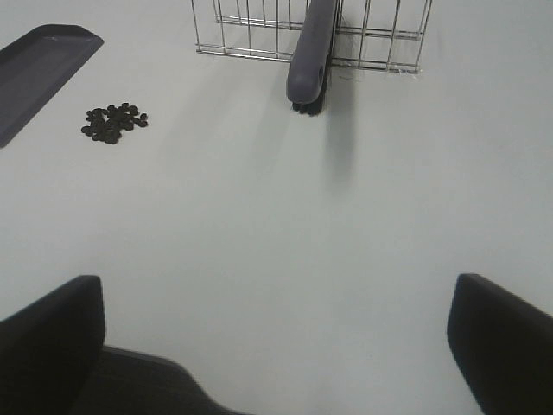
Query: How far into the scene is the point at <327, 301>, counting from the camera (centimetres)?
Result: Close to 36.2 centimetres.
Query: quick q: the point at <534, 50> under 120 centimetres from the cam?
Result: yes
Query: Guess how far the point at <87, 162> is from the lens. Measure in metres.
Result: It's roughly 0.468 metres from the lens.
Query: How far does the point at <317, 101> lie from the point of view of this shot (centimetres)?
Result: About 52.6 centimetres.
